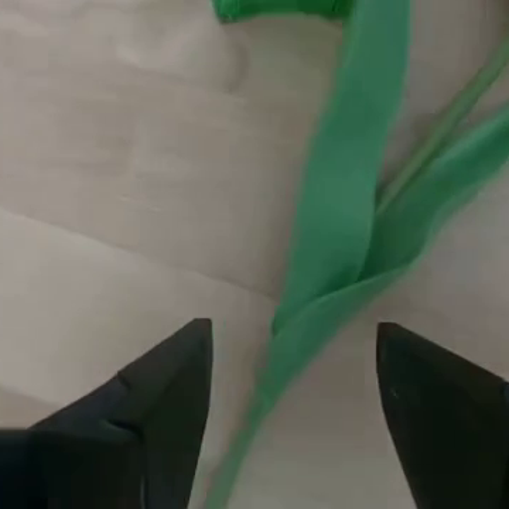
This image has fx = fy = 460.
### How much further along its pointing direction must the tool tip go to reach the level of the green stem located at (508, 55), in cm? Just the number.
2.2

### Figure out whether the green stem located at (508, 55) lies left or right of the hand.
right

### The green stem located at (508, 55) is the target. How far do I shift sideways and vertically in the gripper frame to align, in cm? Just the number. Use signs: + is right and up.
[5.1, 6.3]

